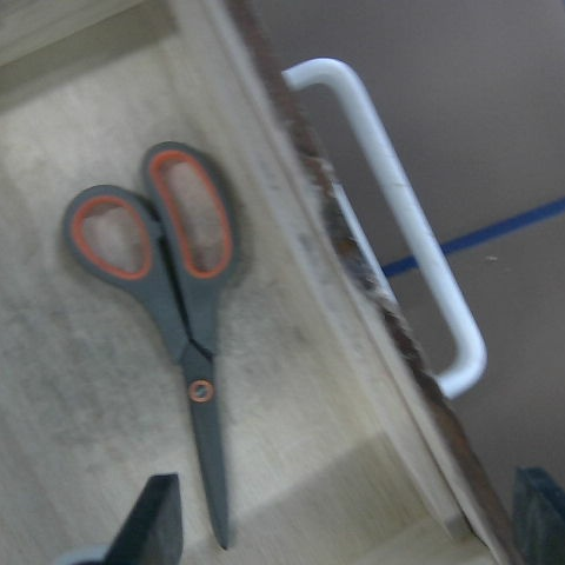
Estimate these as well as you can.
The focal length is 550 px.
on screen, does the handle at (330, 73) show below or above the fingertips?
Above
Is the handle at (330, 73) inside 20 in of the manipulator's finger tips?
Yes
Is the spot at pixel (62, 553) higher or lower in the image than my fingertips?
Lower
